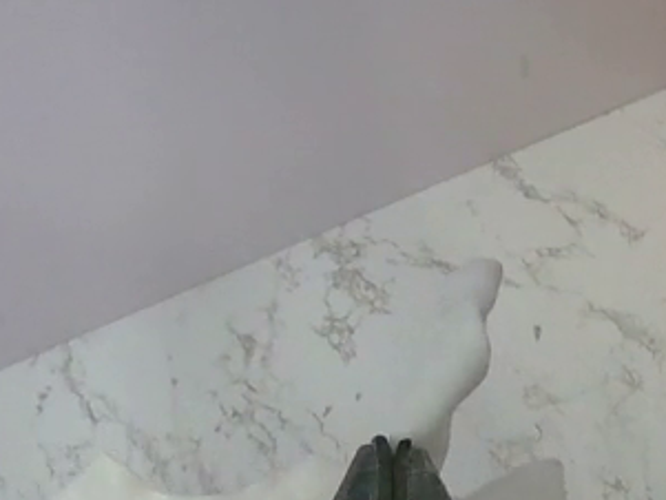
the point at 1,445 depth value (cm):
76
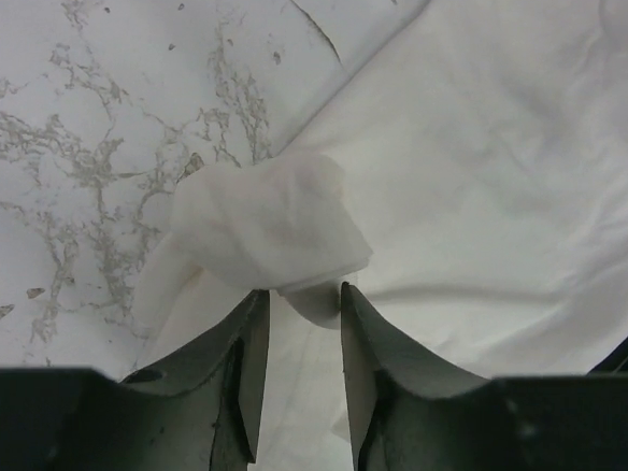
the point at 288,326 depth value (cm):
26
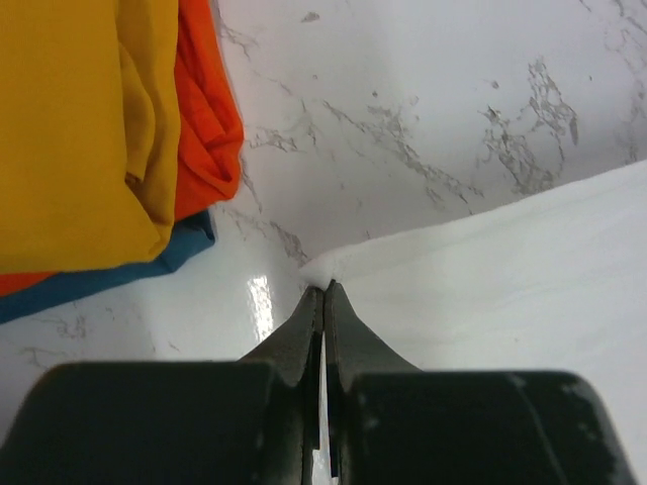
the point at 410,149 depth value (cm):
25
